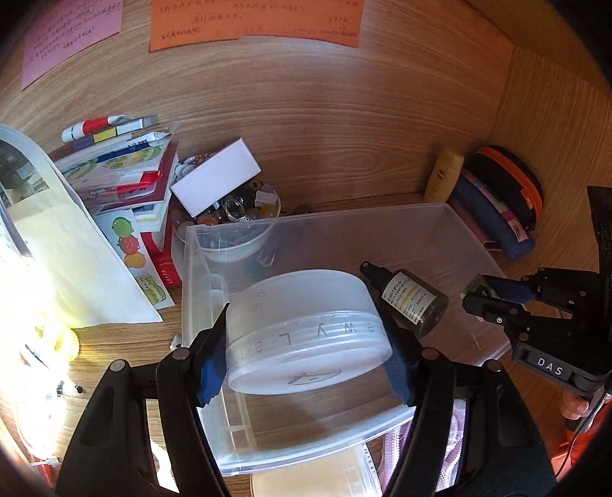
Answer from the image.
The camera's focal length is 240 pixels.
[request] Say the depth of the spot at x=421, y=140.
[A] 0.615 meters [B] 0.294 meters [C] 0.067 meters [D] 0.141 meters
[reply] [B] 0.294 meters
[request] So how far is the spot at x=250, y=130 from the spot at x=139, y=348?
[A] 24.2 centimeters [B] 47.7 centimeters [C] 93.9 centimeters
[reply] [A] 24.2 centimeters
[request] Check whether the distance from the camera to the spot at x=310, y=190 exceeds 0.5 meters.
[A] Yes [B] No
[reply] [B] No
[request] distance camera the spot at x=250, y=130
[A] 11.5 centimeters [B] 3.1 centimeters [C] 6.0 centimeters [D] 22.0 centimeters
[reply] [D] 22.0 centimeters
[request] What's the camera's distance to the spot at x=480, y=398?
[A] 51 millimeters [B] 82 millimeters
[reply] [A] 51 millimeters
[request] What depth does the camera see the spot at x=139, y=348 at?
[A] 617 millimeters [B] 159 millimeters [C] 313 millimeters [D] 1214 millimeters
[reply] [B] 159 millimeters
